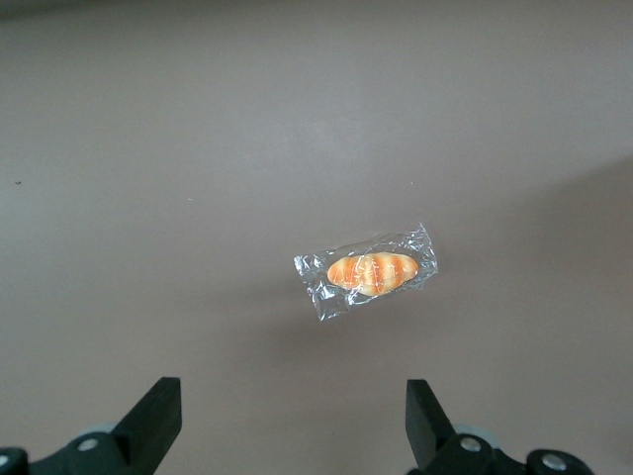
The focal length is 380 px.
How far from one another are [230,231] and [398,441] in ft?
1.44

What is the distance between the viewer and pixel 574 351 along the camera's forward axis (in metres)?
0.61

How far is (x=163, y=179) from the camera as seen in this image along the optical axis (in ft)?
1.94

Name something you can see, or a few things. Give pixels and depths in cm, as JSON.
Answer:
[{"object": "wrapped bread roll", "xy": [369, 272], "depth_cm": 57.2}]

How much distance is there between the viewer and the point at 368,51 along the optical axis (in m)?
0.56

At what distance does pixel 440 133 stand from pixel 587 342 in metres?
0.41

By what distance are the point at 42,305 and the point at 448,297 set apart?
0.65m

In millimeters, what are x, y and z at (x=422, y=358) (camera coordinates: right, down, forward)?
(166, 186, 614)

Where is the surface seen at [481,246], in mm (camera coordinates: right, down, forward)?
(251, 6, 594)

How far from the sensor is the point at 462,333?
1.997ft

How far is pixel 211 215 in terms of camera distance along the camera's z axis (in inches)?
23.43

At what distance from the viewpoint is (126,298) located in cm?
61.2

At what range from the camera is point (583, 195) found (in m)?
0.58

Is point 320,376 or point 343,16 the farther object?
point 320,376

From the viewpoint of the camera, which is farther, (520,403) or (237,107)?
(520,403)

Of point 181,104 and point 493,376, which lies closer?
point 181,104

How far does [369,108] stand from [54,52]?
0.48 metres

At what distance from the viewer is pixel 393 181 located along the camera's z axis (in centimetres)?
58.5
